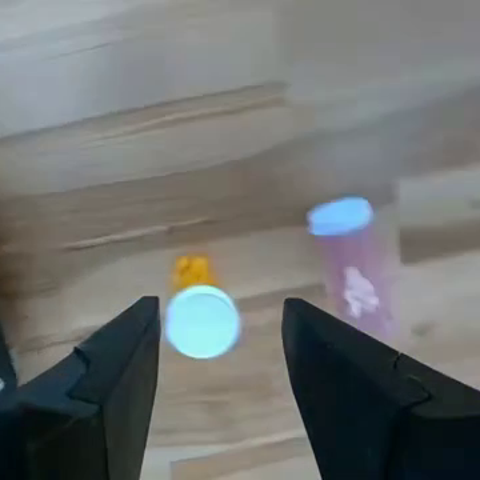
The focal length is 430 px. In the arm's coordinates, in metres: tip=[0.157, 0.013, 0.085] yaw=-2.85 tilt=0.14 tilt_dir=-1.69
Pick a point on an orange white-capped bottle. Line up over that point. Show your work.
Orange white-capped bottle: at (198, 310)
Spot straight below the gripper: (199, 238)
Gap right in the image ≈ -0.005 m
Gap up in the image ≈ -0.014 m
Image right, in the arm's axes = (cos(yaw), sin(yaw)) = (cos(-2.85), sin(-2.85)) = (-0.958, -0.287)
Image up, in the arm's axes = (-sin(yaw), cos(yaw)) = (0.287, -0.958)
Move = gap right * image right + gap up * image up = -0.005 * (-0.958, -0.287) + (-0.014) * (0.287, -0.958) = (0.001, 0.015) m
New position = tip + move = (0.157, 0.013) + (0.001, 0.015) = (0.158, 0.028) m
Distance to move = sqrt(0.001^2 + 0.015^2) = 0.015 m
Lined up to begin with (within 0.02 m)? 0.015 < 0.02, so yes
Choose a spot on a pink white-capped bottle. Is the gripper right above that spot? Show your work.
Pink white-capped bottle: at (351, 260)
Spot straight below the gripper: (199, 238)
Gap right in the image ≈ 0.075 m
Gap up in the image ≈ -0.013 m
Image right, in the arm's axes = (cos(yaw), sin(yaw)) = (cos(-2.85), sin(-2.85)) = (-0.958, -0.287)
Image up, in the arm's axes = (-sin(yaw), cos(yaw)) = (0.287, -0.958)
Move = gap right * image right + gap up * image up = 0.075 * (-0.958, -0.287) + (-0.013) * (0.287, -0.958) = (-0.076, -0.009) m
New position = tip + move = (0.157, 0.013) + (-0.076, -0.009) = (0.081, 0.004) m
Distance to move = sqrt((-0.076)^2 + (-0.009)^2) = 0.077 m
Lined up (within 0.02 m)? 0.077 >= 0.02, so no
